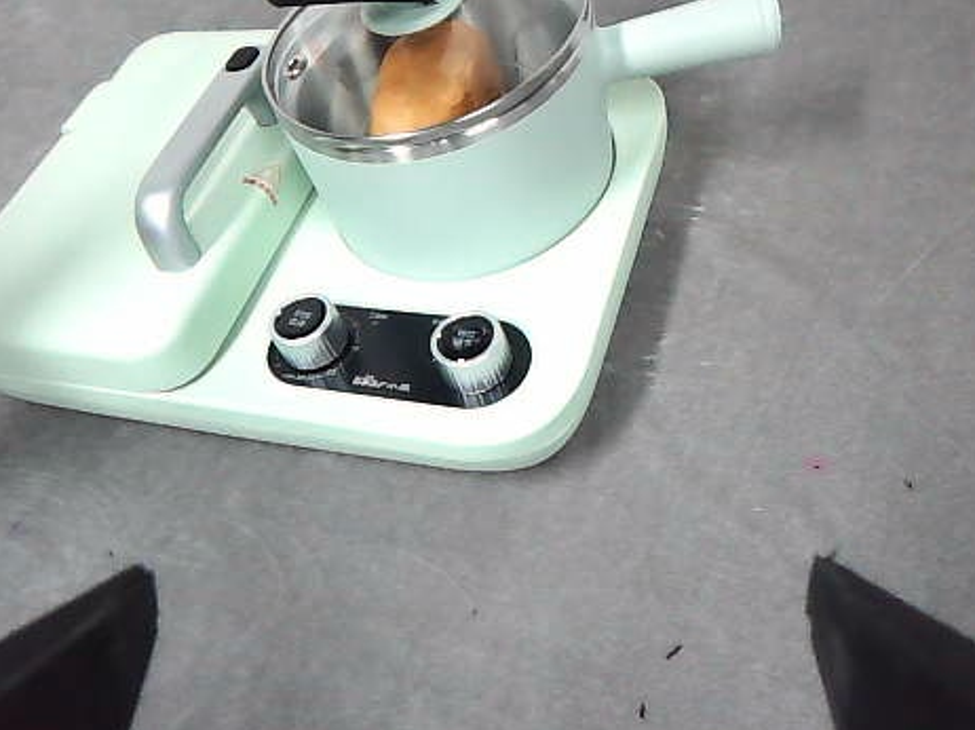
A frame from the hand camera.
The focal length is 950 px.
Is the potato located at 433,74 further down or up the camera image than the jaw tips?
up
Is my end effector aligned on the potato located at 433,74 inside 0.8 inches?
no
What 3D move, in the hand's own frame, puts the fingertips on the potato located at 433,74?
left by 0.9 inches, up by 1.5 inches and forward by 13.7 inches
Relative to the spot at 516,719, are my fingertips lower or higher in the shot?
higher
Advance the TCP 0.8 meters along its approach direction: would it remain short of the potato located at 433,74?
no
